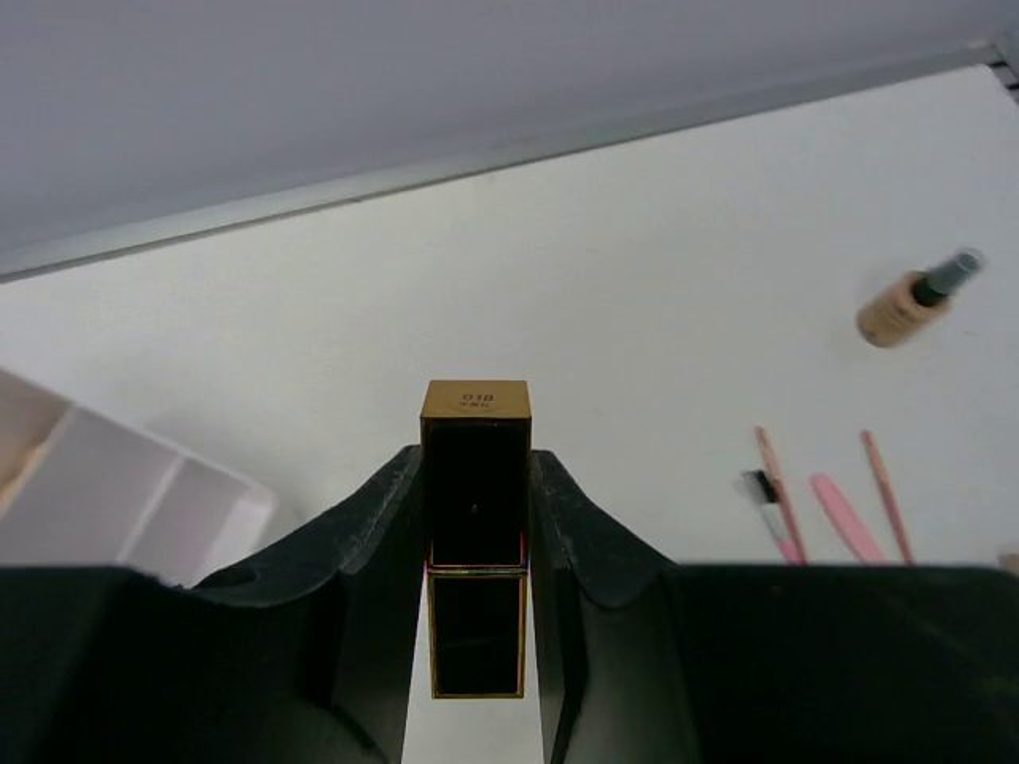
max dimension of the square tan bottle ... 9.2cm
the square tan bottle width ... 3.5cm
